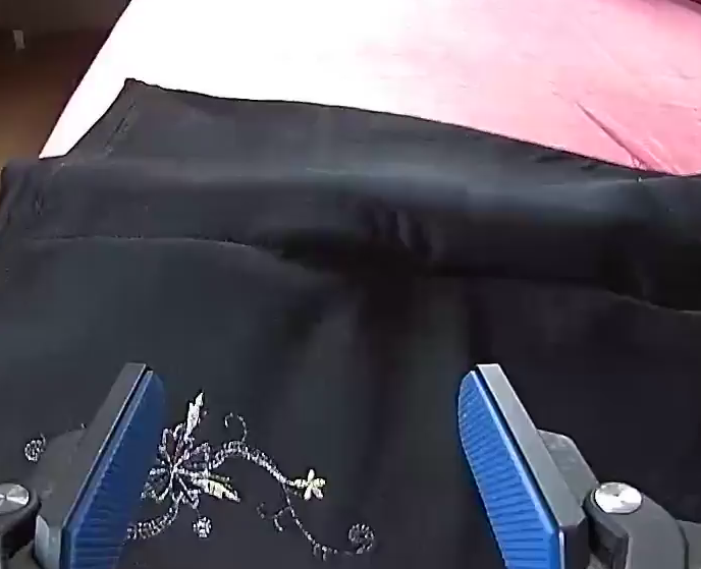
> Who is nearer to the camera, the surface at x=491, y=209 or the surface at x=82, y=70?
The surface at x=491, y=209.
> Distance between the surface at x=217, y=357 and the surface at x=686, y=151 please
0.478 meters.
> Is distance camera to the surface at x=208, y=230 smaller than 0.4 meters?
Yes.
> From where this photo was taken, how far away is the surface at x=686, y=151?
0.530 meters.
> What's the range from the camera to the surface at x=217, y=357?
0.293 meters.
> What's the z-distance of the surface at x=396, y=36 from the camera?
0.639 meters.
